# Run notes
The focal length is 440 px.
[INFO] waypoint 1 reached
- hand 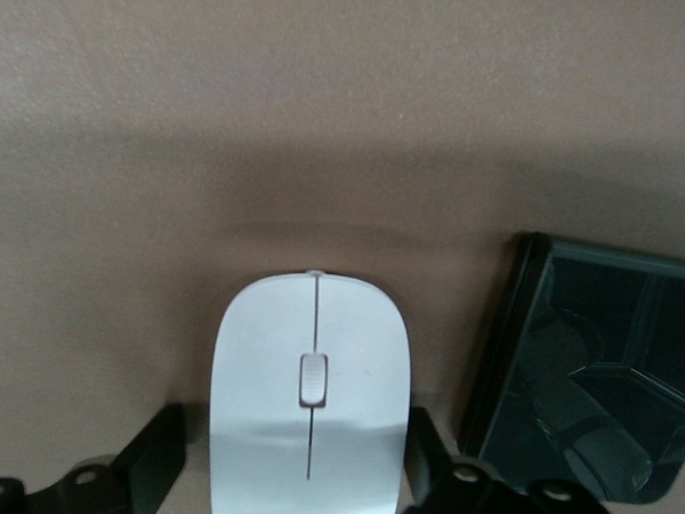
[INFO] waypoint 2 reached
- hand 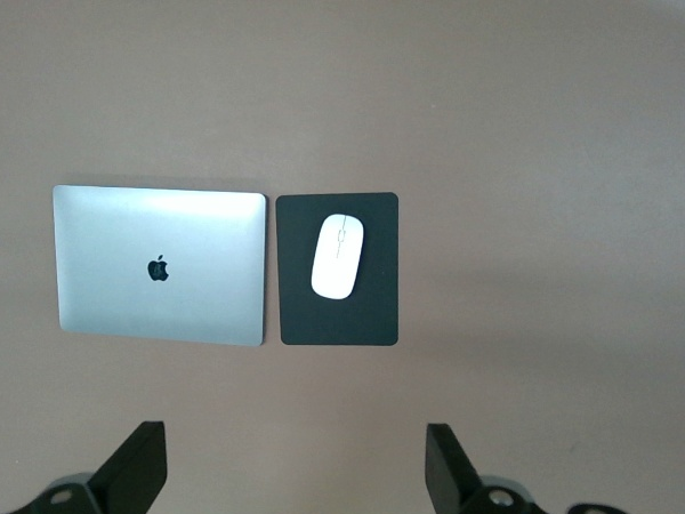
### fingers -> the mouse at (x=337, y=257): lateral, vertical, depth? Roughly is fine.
Right: 1 inch, up: 2 inches, forward: 17 inches.

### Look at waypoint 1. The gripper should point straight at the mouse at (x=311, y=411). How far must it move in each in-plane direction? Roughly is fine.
Right: 0 inches, up: 1 inch.

